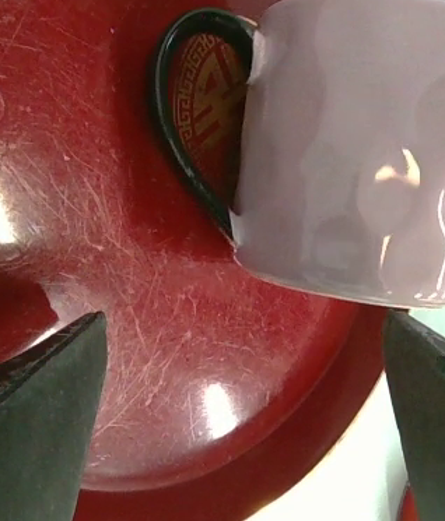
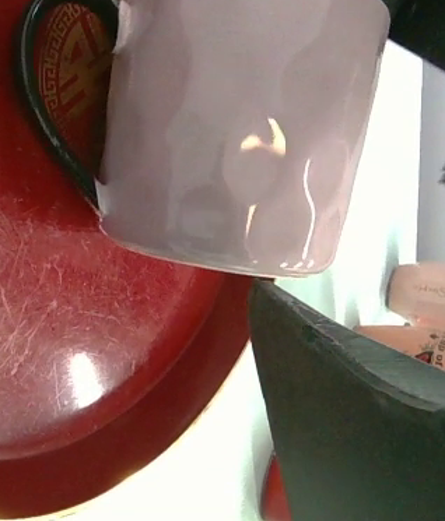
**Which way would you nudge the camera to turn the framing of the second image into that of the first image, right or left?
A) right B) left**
B)

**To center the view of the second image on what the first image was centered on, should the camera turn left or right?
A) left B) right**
A)

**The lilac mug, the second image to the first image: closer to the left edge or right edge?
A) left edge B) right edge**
B)

